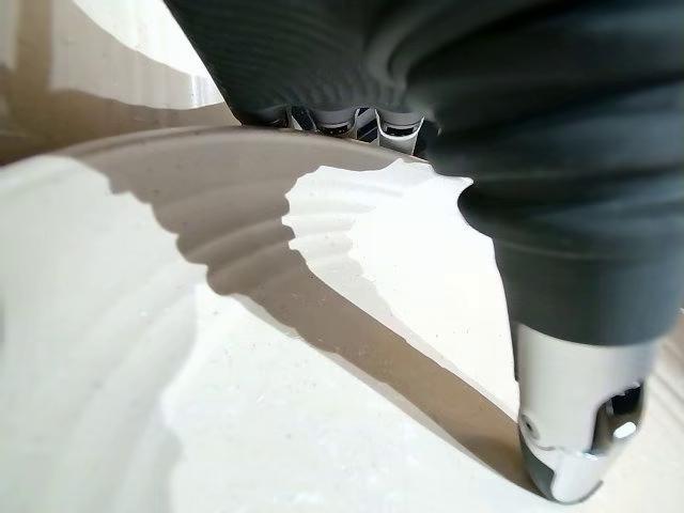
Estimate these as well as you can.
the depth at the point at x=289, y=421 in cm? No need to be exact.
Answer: It's about 9 centimeters away.
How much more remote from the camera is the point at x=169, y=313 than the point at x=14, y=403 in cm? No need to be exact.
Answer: Something like 2 centimeters.
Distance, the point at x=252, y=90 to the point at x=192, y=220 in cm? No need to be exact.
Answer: Straight line: 4 centimeters.
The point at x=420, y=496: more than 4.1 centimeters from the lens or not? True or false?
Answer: true
